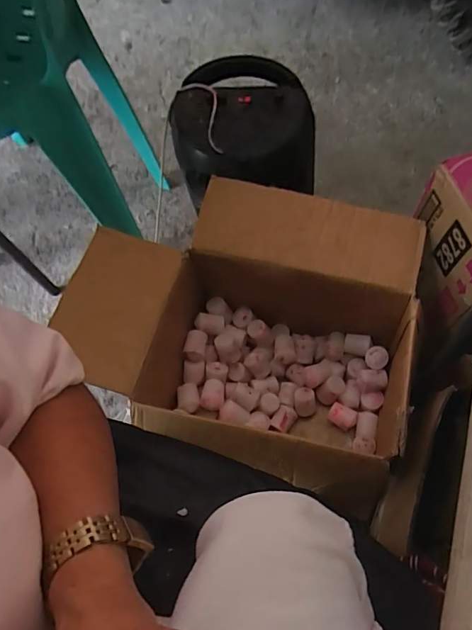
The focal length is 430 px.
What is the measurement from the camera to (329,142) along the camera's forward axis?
131.6 centimetres

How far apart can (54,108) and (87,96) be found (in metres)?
0.76

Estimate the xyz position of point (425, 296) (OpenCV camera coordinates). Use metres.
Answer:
(0.329, -0.027, 0.725)

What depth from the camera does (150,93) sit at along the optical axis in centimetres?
148.3

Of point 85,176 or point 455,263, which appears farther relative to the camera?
point 85,176

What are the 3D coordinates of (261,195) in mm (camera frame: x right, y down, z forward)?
(51, -181, 760)

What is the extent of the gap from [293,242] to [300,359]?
0.21m

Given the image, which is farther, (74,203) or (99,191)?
(74,203)

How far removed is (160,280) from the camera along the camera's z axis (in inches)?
26.65

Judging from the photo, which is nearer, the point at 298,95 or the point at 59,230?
the point at 298,95

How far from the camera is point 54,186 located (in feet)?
4.43

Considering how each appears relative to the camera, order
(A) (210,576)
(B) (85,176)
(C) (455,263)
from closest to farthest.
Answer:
(A) (210,576) → (C) (455,263) → (B) (85,176)

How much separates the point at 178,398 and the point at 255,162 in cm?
39.7

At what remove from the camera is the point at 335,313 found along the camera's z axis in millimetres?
724

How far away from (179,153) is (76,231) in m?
0.58

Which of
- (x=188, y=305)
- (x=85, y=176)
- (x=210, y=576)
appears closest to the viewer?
(x=210, y=576)

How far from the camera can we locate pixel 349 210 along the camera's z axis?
0.70m

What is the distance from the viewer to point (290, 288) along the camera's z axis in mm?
711

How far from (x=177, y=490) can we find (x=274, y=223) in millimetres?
495

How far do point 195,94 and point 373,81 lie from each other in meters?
0.88

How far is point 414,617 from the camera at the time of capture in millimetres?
294

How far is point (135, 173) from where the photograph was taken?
1365 mm

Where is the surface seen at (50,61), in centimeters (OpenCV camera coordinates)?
(-28.8, -39.4, 86.8)
